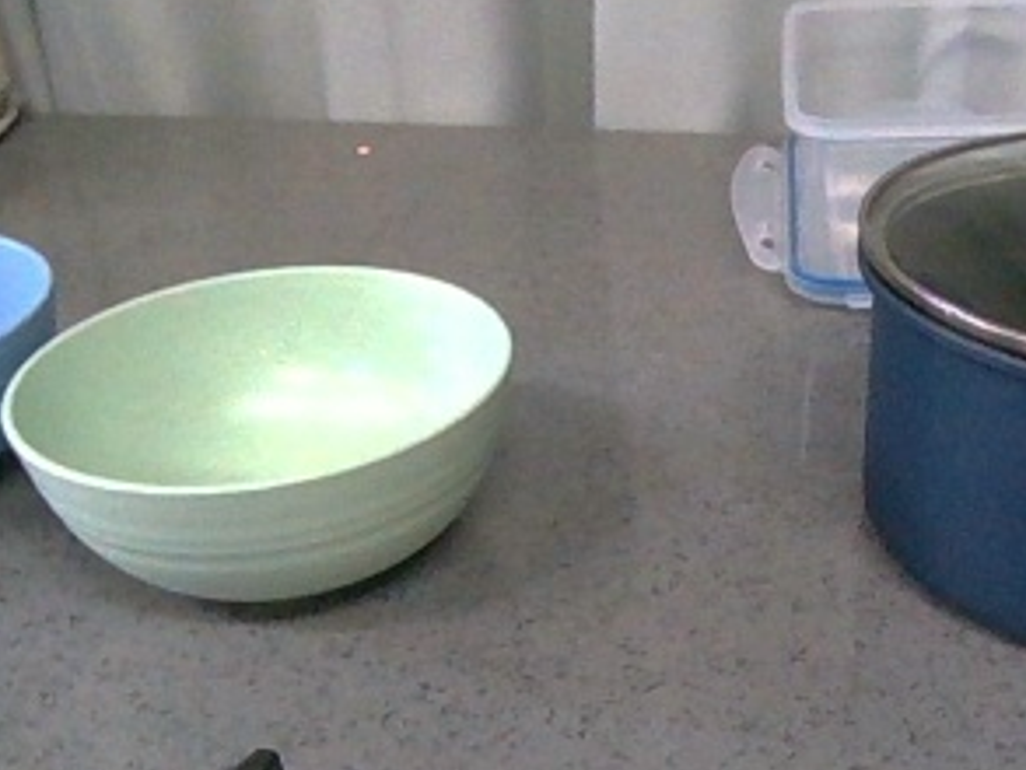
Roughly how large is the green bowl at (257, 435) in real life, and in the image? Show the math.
Physical size ≈ 12.7 cm
Edge pixels: (8, 434), (498, 434)
Size in pixels = 498 − 8 = 490 px
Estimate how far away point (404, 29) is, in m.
0.753
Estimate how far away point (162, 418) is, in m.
0.426
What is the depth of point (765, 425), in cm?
48.0
